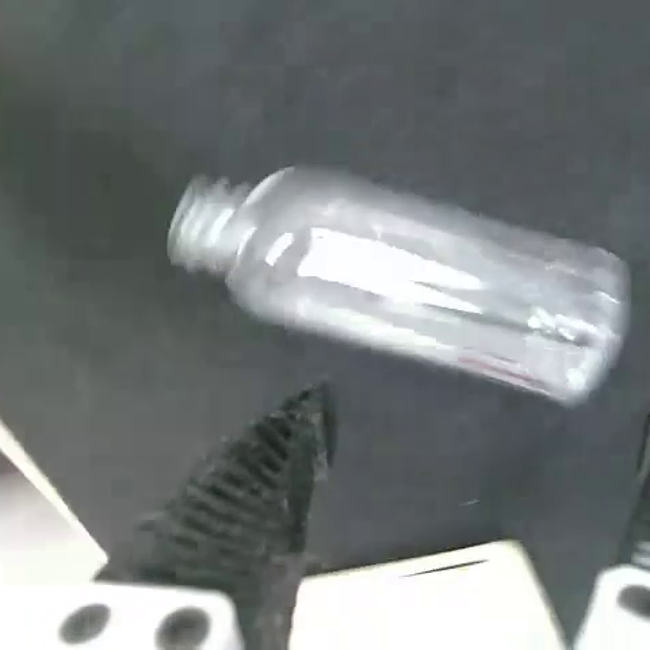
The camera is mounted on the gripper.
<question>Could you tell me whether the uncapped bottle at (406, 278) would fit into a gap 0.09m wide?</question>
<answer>yes</answer>
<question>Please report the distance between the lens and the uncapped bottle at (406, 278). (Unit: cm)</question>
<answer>18.4cm.</answer>
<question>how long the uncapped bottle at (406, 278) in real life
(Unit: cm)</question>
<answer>Roughly 13.9cm at its longest.</answer>
